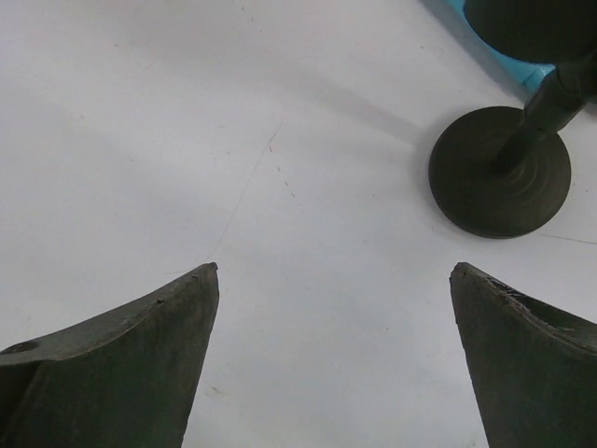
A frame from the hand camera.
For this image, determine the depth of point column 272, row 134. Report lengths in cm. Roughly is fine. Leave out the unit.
36
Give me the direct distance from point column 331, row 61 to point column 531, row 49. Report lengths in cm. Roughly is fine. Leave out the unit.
26
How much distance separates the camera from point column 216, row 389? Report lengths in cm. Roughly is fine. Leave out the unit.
33
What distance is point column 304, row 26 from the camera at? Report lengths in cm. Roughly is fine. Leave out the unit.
37
